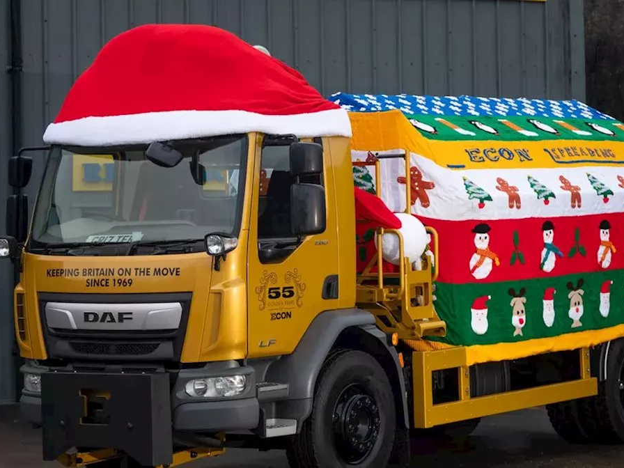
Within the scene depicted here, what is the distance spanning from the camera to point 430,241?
10353 mm

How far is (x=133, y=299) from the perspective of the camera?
8693mm

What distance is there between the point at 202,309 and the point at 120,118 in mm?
1499

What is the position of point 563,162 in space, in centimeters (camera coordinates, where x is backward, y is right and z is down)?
(-1168, 217, -62)

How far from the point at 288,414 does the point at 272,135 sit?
1861 mm

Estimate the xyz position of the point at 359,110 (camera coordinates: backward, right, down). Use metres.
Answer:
(-10.78, 0.38, -0.99)

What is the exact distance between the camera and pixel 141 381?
8388 mm

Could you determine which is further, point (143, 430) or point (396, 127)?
point (396, 127)

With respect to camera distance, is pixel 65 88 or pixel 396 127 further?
pixel 65 88

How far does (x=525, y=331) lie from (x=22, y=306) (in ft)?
13.8

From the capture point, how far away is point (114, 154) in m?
9.21

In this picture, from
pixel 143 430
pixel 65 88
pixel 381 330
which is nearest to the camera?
pixel 143 430

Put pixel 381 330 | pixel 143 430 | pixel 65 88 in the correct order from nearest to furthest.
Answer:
pixel 143 430 < pixel 381 330 < pixel 65 88

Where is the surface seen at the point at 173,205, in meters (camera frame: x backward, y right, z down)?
(-8.81, -0.90, -0.18)

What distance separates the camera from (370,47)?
17.1 m

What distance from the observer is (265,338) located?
8781 mm

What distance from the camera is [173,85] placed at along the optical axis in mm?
9154

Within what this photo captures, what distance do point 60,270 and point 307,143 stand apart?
6.13ft

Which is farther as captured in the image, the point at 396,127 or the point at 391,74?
the point at 391,74

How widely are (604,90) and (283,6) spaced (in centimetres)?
2282

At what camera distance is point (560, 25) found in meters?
18.3

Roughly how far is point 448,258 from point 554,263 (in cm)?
139

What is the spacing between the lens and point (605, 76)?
37861 millimetres
